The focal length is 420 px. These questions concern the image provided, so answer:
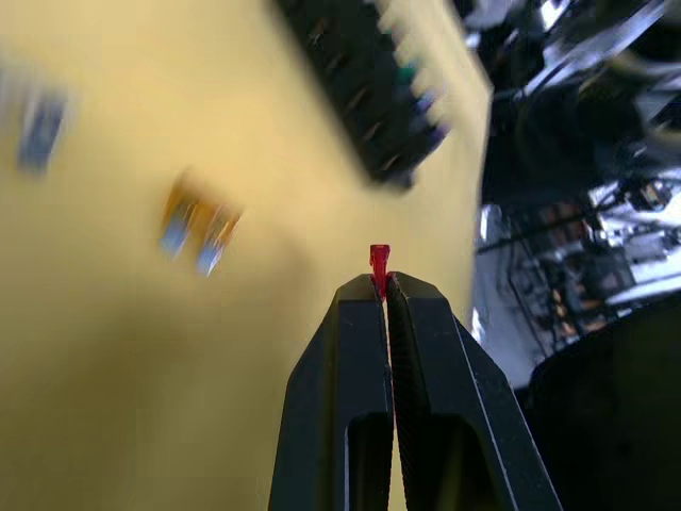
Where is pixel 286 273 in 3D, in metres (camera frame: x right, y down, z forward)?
(-0.017, 0.007, 0.129)

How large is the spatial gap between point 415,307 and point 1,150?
0.086 m

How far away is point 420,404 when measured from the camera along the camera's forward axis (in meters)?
0.060

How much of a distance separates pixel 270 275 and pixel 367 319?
5.7cm

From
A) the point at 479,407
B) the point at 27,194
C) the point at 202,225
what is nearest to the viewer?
the point at 479,407

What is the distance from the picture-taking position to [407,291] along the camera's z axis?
82mm

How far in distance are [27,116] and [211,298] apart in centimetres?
5.5

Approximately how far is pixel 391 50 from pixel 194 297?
0.431 ft

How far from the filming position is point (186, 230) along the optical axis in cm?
10.7

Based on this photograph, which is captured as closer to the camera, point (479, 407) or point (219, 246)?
point (479, 407)

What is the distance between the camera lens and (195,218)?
0.360 ft

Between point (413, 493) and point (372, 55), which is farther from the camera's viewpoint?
point (372, 55)

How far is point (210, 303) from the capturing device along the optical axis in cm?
10.6

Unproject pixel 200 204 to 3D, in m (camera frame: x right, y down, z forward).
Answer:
(-0.038, -0.012, 0.112)

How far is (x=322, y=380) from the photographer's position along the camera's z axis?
0.065 m

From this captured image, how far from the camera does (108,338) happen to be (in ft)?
0.282

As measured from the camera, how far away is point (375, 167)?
19.3 centimetres
